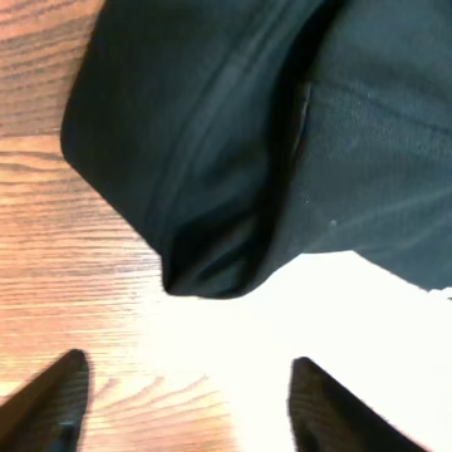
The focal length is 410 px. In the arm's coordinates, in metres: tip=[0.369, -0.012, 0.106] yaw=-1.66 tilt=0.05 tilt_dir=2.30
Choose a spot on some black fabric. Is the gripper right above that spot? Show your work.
Black fabric: at (289, 127)
Spot straight below the gripper: (198, 189)
Error right in the image ≈ 0.038 m
Error up in the image ≈ 0.031 m
Image right, in the arm's axes = (cos(yaw), sin(yaw)) = (cos(-1.66), sin(-1.66)) = (-0.089, -0.996)
Image up, in the arm's axes = (-sin(yaw), cos(yaw)) = (0.996, -0.089)
Move = error right · image right + error up · image up = 0.038 · (-0.089, -0.996) + 0.031 · (0.996, -0.089) = (0.027, -0.041) m
Goal = tip + move = (0.369, -0.012) + (0.027, -0.041) = (0.396, -0.053) m
Length of the move = √(0.027² + (-0.041)²) = 0.049 m
Lined up (within 0.02 m)? 0.049 ≥ 0.02, so no
